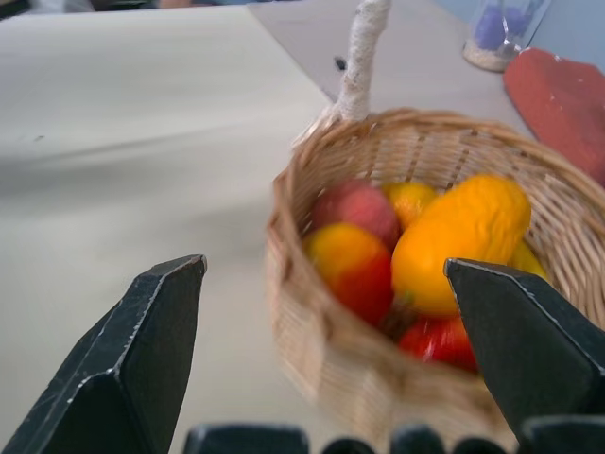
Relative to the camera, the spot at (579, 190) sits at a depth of 8.8 in.
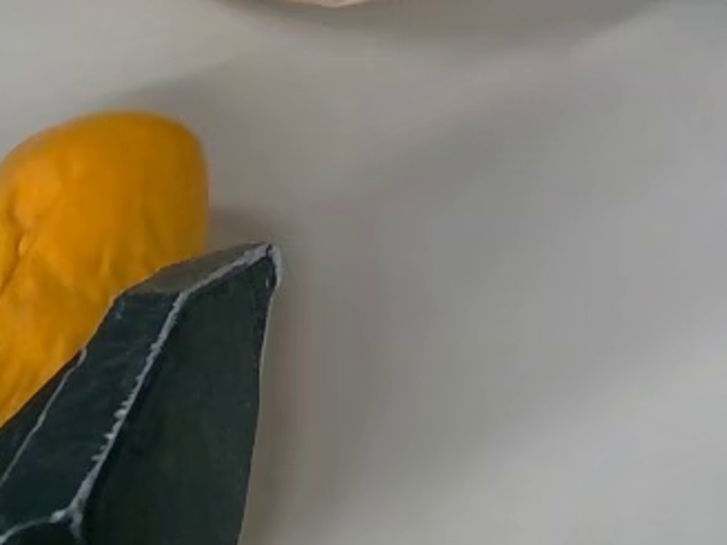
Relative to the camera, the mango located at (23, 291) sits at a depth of 6.6 in.
